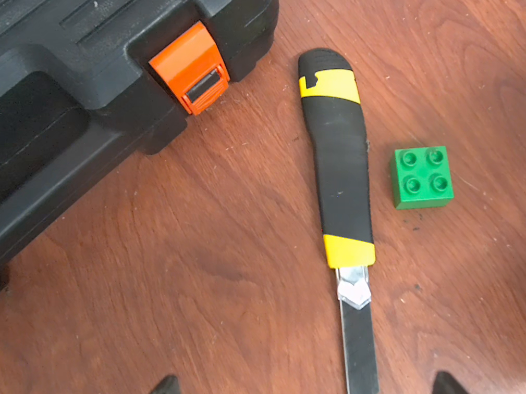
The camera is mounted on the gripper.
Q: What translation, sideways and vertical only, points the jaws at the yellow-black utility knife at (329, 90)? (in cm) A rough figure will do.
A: Right by 1 centimeter, up by 4 centimeters.
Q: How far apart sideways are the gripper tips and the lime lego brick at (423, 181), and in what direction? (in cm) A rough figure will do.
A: Right by 7 centimeters.
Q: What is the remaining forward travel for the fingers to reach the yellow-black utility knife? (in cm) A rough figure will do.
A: Approx. 17 centimeters.
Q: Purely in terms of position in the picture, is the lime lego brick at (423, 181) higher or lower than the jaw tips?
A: In the picture, the lime lego brick at (423, 181) appears higher than the jaw tips.
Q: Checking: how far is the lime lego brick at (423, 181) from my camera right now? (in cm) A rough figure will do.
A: Approx. 21 centimeters.
